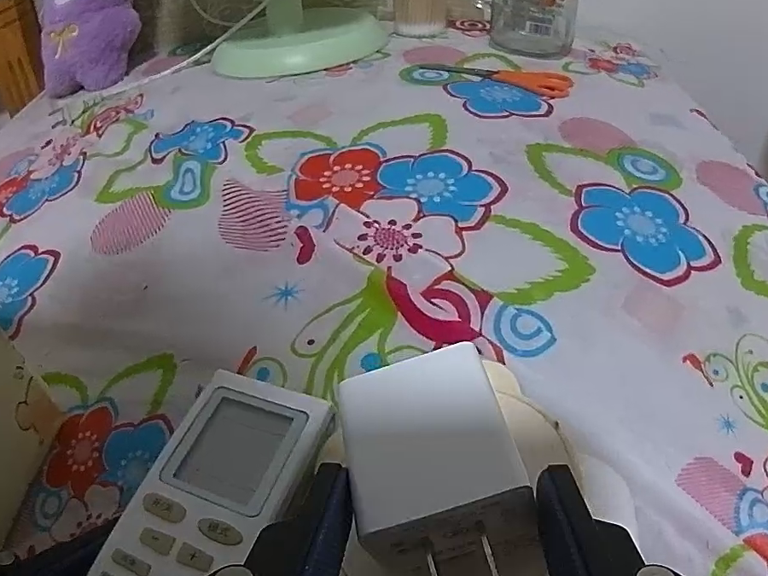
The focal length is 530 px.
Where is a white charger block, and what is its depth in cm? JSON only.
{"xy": [436, 468], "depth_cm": 11.4}
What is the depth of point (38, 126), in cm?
37.1
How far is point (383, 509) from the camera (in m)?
0.109
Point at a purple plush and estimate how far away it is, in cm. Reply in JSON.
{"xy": [90, 26], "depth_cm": 36.9}
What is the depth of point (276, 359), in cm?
19.5
